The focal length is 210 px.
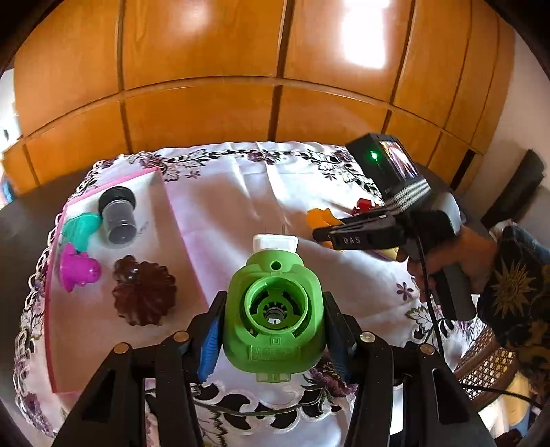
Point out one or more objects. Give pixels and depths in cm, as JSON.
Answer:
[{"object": "dark brown fluted mould", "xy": [144, 291], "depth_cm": 14.9}, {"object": "pink-edged tray", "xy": [156, 232], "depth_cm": 23.6}, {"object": "black-capped jar", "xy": [119, 215], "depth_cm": 19.4}]

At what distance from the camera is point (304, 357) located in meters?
0.082

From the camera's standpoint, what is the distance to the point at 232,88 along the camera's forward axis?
389 millimetres

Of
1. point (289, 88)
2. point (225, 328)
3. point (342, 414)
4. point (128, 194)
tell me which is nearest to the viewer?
point (225, 328)

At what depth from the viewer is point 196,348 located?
0.068 meters

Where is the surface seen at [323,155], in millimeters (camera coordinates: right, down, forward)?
(116, -197, 452)

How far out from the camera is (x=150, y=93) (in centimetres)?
33.0

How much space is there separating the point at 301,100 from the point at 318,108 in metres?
0.055

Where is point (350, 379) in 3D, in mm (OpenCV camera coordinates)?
(28, 50, 61)

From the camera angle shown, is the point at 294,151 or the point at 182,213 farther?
the point at 294,151

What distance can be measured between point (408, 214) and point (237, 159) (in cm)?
33.4

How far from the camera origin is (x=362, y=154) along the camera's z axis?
158 millimetres

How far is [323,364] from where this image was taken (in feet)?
0.520

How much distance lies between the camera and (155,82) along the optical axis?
0.315 m

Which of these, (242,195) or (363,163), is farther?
(242,195)

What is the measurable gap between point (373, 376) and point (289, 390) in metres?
0.121

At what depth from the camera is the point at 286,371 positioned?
8.2 cm

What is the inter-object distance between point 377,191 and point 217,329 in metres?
0.416
